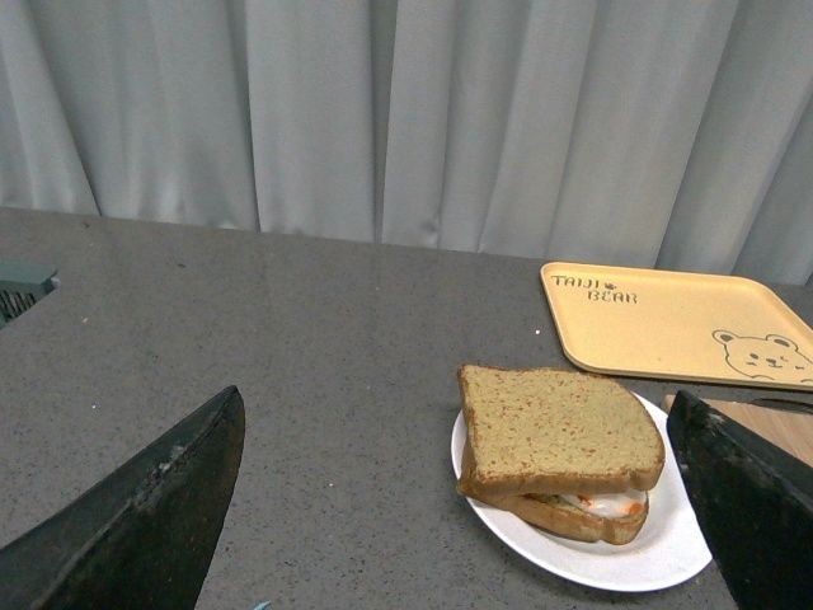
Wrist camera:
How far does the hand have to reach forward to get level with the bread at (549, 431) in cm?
19.4cm along the approach axis.

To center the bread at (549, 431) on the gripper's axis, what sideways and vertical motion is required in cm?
About 9.4cm to the right and 19.0cm down.

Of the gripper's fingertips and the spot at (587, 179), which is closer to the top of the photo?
The spot at (587, 179) is nearer the top of the photo than the gripper's fingertips.

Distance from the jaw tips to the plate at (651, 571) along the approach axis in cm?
12.0cm from the fingertips.

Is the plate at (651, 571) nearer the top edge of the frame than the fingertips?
No.

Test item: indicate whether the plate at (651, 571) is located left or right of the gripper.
The answer is right.

